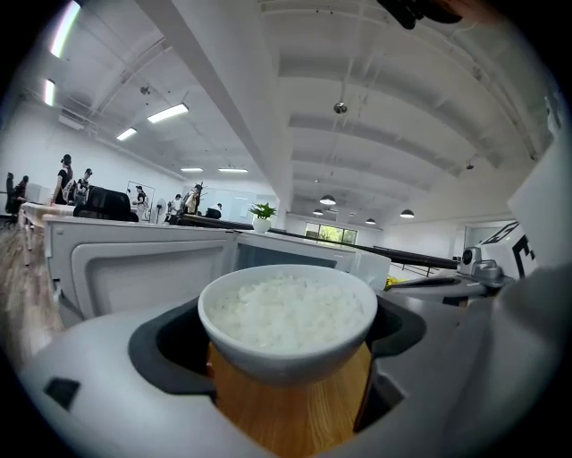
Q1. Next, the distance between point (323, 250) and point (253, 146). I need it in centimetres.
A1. It comes to 206 centimetres.

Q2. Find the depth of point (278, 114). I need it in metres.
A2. Close to 2.24 metres.

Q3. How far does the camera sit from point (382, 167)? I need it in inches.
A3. About 147 inches from the camera.

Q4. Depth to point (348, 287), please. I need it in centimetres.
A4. About 9 centimetres from the camera.

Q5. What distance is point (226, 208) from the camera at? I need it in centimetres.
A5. Point (226, 208) sits about 503 centimetres away.

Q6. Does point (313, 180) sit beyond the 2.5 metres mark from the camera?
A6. yes

